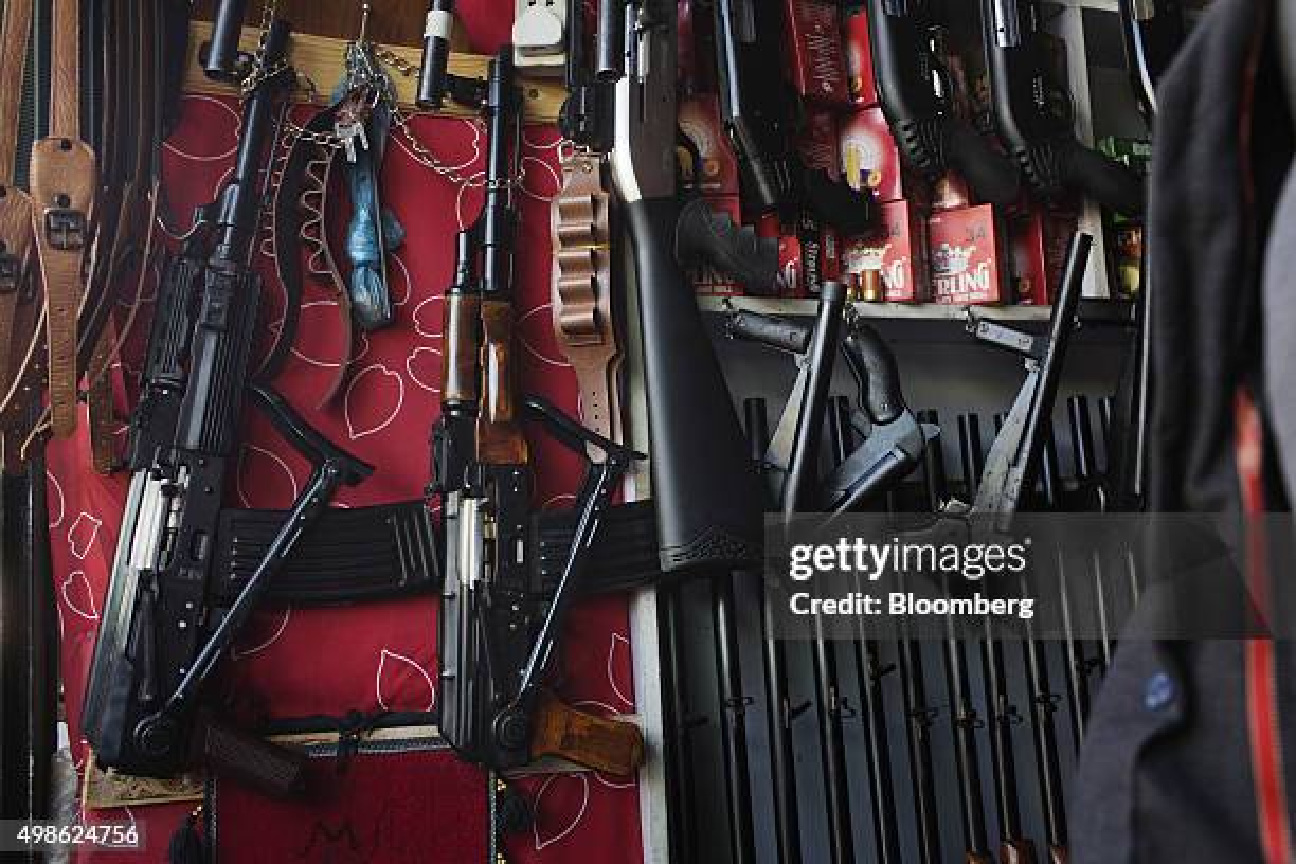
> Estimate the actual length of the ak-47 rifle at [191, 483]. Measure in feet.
2.1
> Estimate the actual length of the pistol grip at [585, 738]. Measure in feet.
0.3
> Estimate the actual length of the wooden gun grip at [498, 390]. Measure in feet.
0.5
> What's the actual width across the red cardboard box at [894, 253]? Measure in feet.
0.3
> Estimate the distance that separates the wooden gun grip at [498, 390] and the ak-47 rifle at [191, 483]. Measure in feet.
0.9
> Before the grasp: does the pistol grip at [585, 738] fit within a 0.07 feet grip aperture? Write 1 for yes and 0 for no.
0
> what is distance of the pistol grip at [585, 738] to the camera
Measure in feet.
5.3
